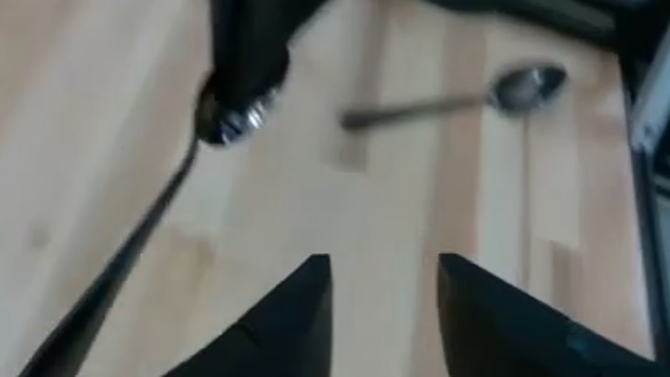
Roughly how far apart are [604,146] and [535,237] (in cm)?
12.5

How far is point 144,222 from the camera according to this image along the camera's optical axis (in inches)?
13.45

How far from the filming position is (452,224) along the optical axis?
0.395 metres

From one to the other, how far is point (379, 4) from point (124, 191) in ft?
0.900

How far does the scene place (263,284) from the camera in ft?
1.123

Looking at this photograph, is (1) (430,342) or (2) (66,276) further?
(1) (430,342)

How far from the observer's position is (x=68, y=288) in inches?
12.38

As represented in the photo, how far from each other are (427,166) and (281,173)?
0.111 m

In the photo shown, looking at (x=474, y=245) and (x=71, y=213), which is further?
(x=474, y=245)

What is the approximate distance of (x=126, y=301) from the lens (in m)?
0.318

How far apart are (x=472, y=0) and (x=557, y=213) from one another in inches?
11.45

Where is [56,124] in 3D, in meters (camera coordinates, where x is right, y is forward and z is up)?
(-0.184, 0.360, 0.042)

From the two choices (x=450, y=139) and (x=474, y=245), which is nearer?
(x=474, y=245)

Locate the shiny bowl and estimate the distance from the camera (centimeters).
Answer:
(232, 127), 24.9 centimeters

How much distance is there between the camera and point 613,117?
1.596 ft

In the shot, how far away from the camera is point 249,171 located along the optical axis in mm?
377

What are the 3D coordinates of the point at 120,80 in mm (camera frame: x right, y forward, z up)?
(-151, 386, 77)

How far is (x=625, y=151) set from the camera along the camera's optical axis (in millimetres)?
470
